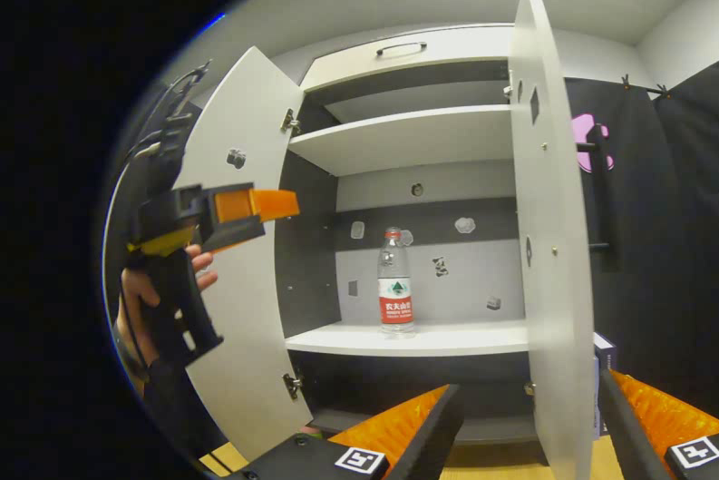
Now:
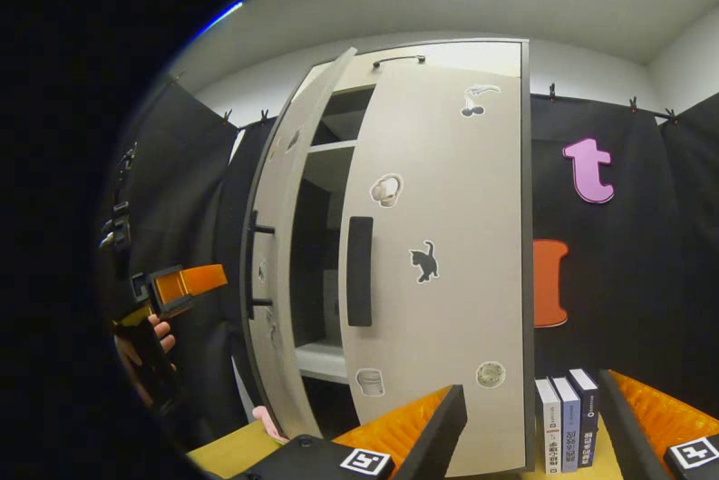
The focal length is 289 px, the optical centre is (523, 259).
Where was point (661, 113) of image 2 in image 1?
[653, 89]
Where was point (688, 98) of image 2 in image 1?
[678, 74]
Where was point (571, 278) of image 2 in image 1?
hidden
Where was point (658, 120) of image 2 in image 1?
[651, 95]
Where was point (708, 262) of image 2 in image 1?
[709, 228]
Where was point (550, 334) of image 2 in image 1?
hidden
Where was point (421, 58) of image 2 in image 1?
[422, 44]
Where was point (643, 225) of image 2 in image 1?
[643, 194]
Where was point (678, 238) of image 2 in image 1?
[678, 206]
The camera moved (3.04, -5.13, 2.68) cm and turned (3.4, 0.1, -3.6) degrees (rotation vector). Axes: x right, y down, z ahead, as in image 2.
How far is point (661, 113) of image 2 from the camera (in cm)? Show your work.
Match in image 1: (653, 89)
Lens distortion: too large to triangulate
Estimated depth ~ 114.5 cm
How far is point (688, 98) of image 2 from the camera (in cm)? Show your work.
Match in image 1: (678, 74)
Lens distortion: too large to triangulate
Estimated depth ~ 139.4 cm
